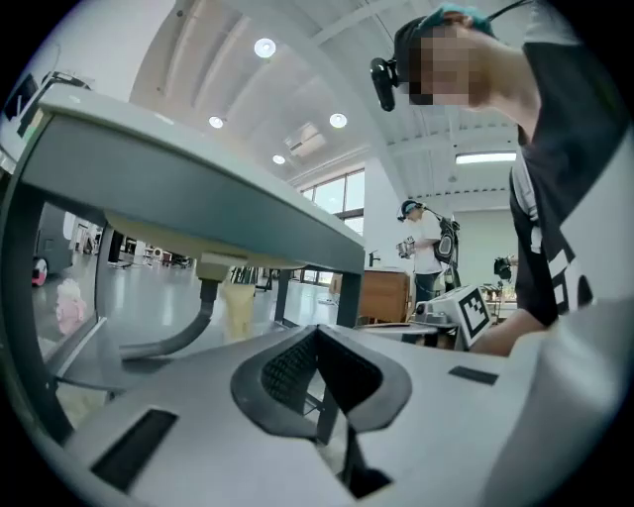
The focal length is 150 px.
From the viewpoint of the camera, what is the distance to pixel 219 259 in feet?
0.82

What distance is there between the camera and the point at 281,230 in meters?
0.23

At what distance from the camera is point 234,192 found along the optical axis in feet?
0.55

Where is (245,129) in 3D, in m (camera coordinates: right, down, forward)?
(-2.880, -5.065, 4.723)

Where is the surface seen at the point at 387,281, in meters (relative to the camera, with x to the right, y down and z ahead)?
(0.526, 0.211, 1.018)

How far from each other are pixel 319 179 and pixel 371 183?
103.83 inches

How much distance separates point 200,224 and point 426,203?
4412 millimetres

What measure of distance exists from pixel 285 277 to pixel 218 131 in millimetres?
7701

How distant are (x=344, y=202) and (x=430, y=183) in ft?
10.52

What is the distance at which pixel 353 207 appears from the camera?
5.21 m

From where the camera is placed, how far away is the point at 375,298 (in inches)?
41.38

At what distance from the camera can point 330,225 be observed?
31.0 centimetres

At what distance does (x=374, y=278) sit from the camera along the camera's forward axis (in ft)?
3.56

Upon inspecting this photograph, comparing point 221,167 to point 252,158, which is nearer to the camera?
point 221,167

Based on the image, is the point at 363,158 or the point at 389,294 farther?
the point at 363,158

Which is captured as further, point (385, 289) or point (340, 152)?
point (340, 152)

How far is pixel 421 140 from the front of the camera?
5.553ft
